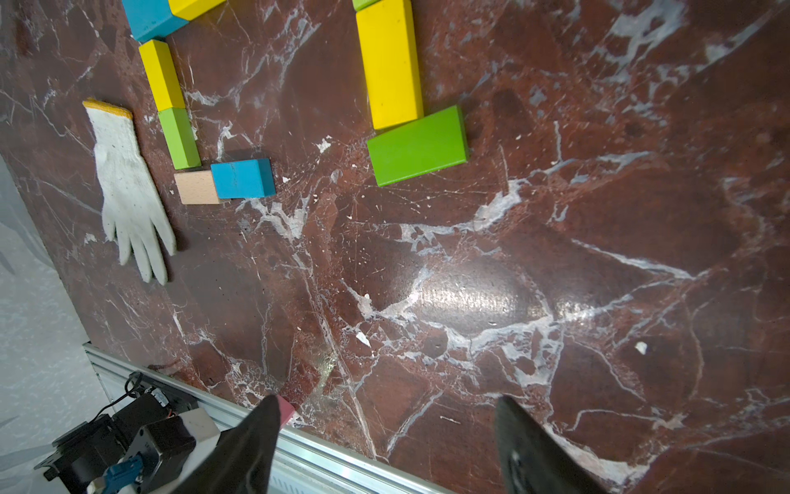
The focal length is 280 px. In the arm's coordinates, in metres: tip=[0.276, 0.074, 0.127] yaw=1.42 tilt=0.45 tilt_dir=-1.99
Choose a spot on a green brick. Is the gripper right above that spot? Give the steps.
Green brick: at (424, 146)
Going straight down, the gripper lands at: (459, 268)
Error right in the picture ≈ -0.025 m
Error up in the picture ≈ 0.076 m
Picture right, in the arm's axes = (cos(yaw), sin(yaw)) = (cos(1.42), sin(1.42)) = (0.150, 0.989)
Picture up, in the arm's axes = (-sin(yaw), cos(yaw)) = (-0.989, 0.150)
Move = error right × picture right + error up × picture up = -0.025 × (0.150, 0.989) + 0.076 × (-0.989, 0.150) = (-0.079, -0.013) m
Target = tip + move = (0.276, 0.074) + (-0.079, -0.013) = (0.197, 0.061) m
Distance to move = √((-0.079)² + (-0.013)²) = 0.080 m
Lined up (within 0.02 m)? 0.080 ≥ 0.02, so no
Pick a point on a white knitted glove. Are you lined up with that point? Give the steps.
White knitted glove: at (133, 211)
Going straight down, the gripper lands at: (459, 268)
Error right in the picture ≈ -0.404 m
Error up in the picture ≈ 0.000 m
Picture right, in the arm's axes = (cos(yaw), sin(yaw)) = (cos(1.42), sin(1.42)) = (0.150, 0.989)
Picture up, in the arm's axes = (-sin(yaw), cos(yaw)) = (-0.989, 0.150)
Move = error right × picture right + error up × picture up = -0.404 × (0.150, 0.989) + 0.000 × (-0.989, 0.150) = (-0.061, -0.400) m
Target = tip + move = (0.276, 0.074) + (-0.061, -0.400) = (0.215, -0.326) m
Distance to move = √((-0.061)² + (-0.400)²) = 0.405 m
Lined up (within 0.02 m)? 0.405 ≥ 0.02, so no
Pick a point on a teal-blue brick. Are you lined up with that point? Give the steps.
Teal-blue brick: at (146, 21)
Going straight down, the gripper lands at: (459, 268)
Error right in the picture ≈ -0.268 m
Error up in the picture ≈ 0.166 m
Picture right, in the arm's axes = (cos(yaw), sin(yaw)) = (cos(1.42), sin(1.42)) = (0.150, 0.989)
Picture up, in the arm's axes = (-sin(yaw), cos(yaw)) = (-0.989, 0.150)
Move = error right × picture right + error up × picture up = -0.268 × (0.150, 0.989) + 0.166 × (-0.989, 0.150) = (-0.204, -0.240) m
Target = tip + move = (0.276, 0.074) + (-0.204, -0.240) = (0.072, -0.166) m
Distance to move = √((-0.204)² + (-0.240)²) = 0.315 m
Lined up (within 0.02 m)? 0.315 ≥ 0.02, so no
